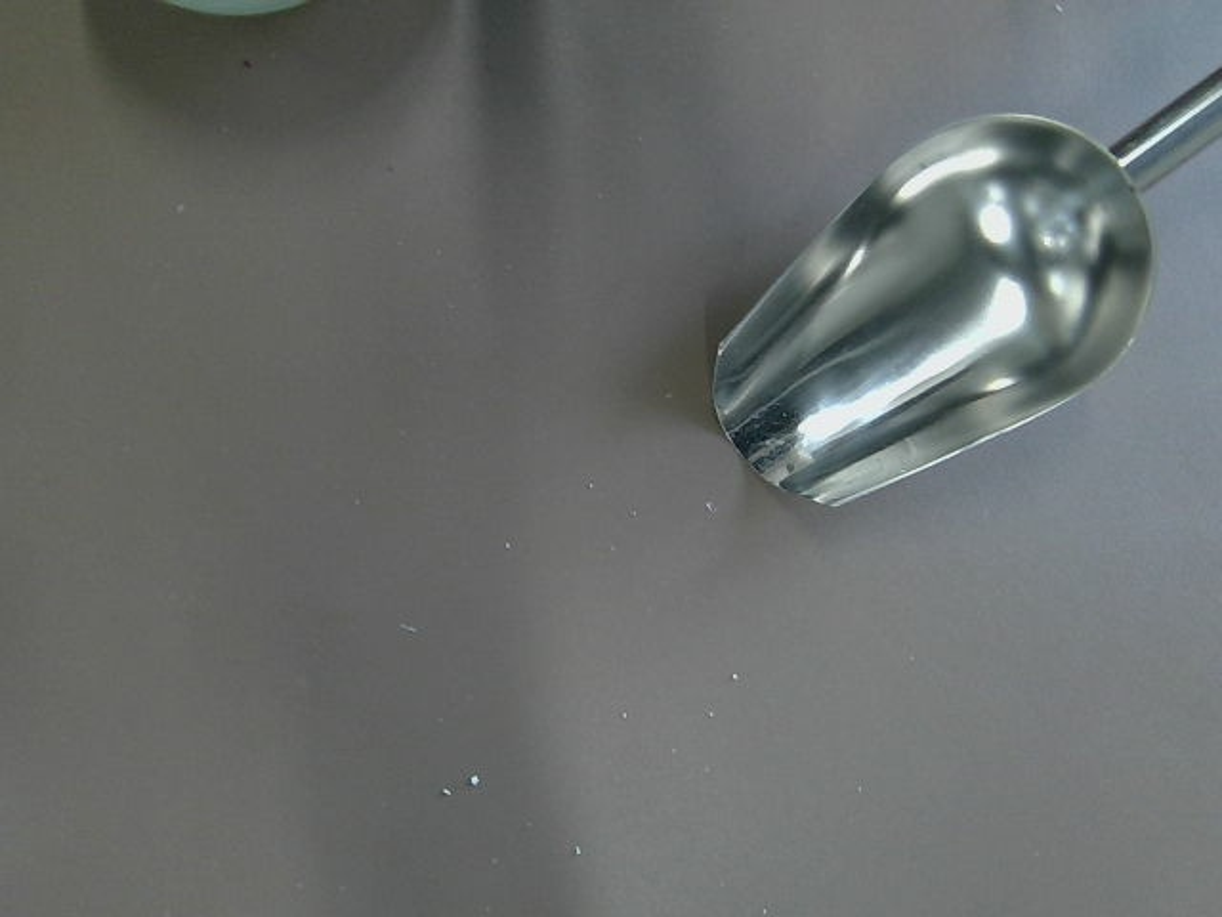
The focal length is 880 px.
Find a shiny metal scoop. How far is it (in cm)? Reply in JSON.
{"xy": [936, 308], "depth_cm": 29.8}
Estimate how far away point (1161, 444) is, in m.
0.325
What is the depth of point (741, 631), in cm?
32.3
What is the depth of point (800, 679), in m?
0.324
